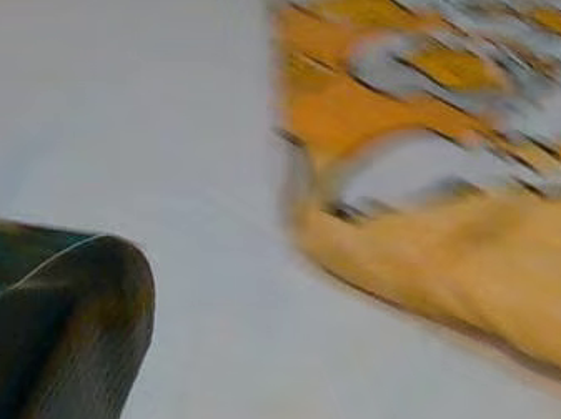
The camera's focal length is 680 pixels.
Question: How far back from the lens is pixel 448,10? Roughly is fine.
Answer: Approx. 79 centimeters

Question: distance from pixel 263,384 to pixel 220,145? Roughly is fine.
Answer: Approx. 22 centimeters

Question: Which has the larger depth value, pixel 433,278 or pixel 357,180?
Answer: Pixel 357,180

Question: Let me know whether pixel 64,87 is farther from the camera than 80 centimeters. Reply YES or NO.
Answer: NO

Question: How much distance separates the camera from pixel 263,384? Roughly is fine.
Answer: Approx. 28 centimeters

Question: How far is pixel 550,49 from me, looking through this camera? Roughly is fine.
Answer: Approx. 68 centimeters

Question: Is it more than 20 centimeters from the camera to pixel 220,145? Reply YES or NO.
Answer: YES

